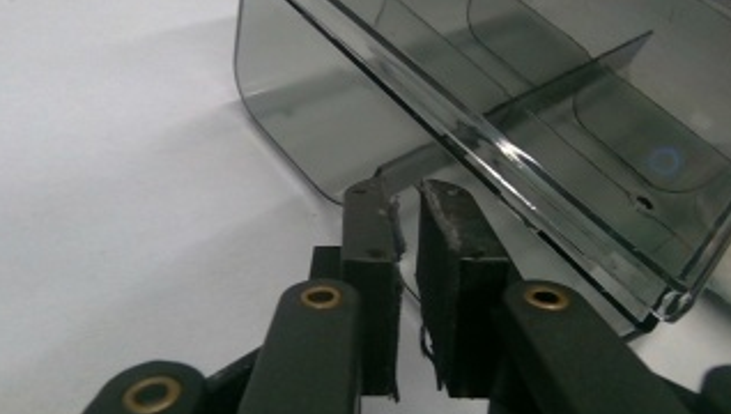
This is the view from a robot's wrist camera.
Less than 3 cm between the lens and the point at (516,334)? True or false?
false
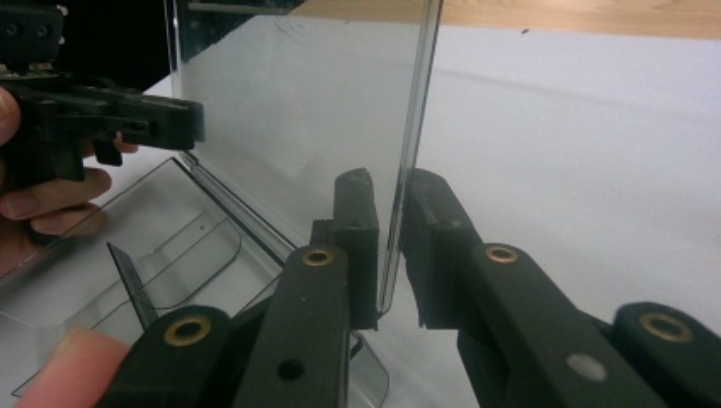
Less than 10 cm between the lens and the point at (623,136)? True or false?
false
